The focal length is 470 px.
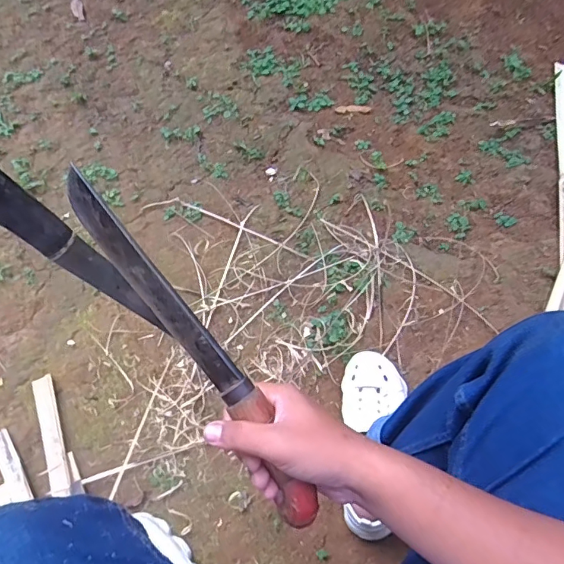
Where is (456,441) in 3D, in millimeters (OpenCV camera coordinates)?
(169, 154, 457)

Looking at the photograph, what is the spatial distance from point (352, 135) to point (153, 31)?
25.81 inches

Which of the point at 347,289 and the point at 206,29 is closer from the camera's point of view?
the point at 347,289

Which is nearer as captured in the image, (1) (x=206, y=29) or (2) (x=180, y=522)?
(2) (x=180, y=522)

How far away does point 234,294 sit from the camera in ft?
3.079

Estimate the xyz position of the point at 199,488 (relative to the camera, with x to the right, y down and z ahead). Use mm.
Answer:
(-137, 343, 786)

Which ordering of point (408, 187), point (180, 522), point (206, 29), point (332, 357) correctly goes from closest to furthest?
1. point (180, 522)
2. point (332, 357)
3. point (408, 187)
4. point (206, 29)

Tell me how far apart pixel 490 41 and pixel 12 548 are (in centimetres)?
144.9

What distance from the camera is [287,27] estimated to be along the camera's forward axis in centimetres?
128.9

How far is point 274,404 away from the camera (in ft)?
1.277

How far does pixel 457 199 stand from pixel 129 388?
0.764 metres

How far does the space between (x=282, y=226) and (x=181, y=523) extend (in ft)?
1.926

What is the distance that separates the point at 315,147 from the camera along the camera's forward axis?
1086 millimetres

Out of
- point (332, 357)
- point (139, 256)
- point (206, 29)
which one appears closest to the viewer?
point (139, 256)

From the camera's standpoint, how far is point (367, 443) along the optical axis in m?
0.362

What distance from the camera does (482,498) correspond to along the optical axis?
13.54 inches

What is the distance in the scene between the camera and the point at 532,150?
3.447 ft

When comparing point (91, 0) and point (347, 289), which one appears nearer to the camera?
point (347, 289)

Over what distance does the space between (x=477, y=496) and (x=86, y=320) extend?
2.648 feet

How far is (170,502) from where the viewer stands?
779 millimetres

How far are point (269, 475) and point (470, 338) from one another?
1.864 feet

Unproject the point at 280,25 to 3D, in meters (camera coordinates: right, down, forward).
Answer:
(-0.004, -0.704, 1.295)

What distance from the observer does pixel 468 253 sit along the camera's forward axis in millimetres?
903
